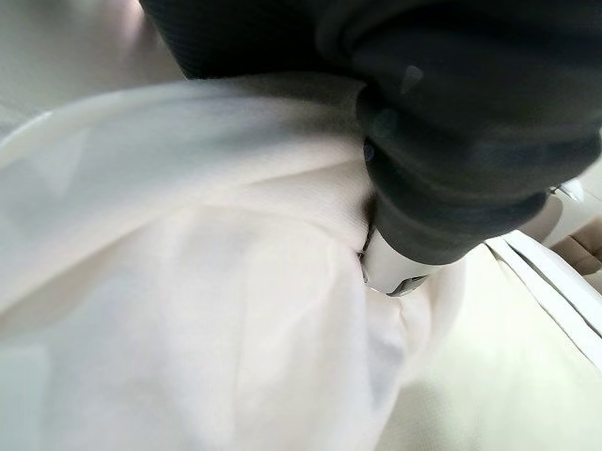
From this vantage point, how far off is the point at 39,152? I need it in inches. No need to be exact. 3 inches.
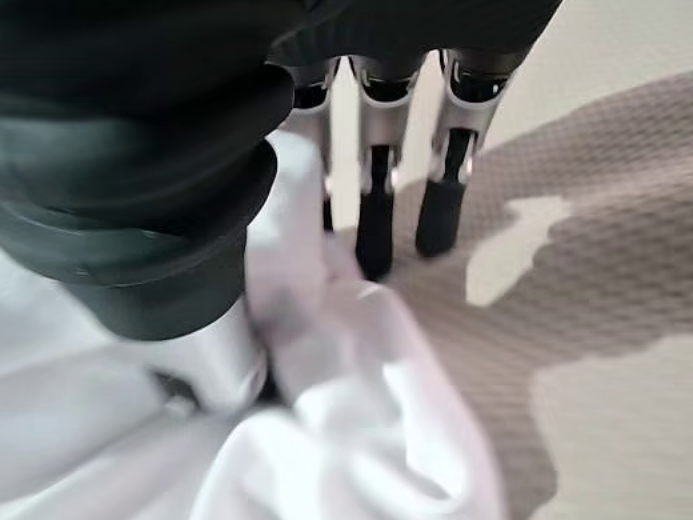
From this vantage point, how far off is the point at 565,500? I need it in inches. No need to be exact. 4 inches.
